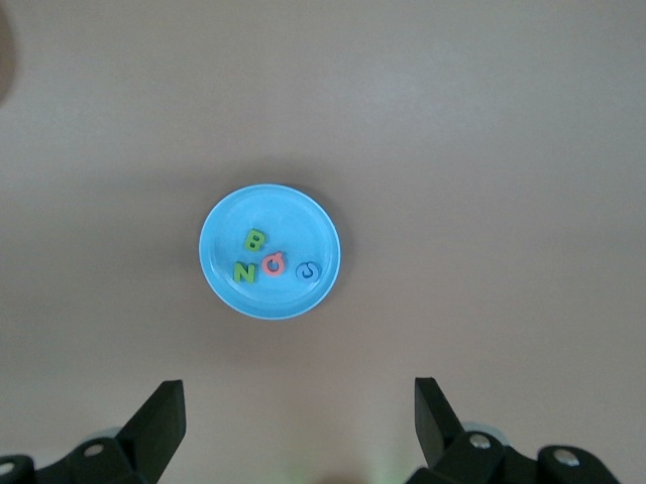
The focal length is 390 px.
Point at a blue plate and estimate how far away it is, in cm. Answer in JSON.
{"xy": [270, 246], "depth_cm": 56.4}
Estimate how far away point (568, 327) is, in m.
0.587
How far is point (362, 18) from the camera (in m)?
0.486
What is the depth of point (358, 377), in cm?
62.3
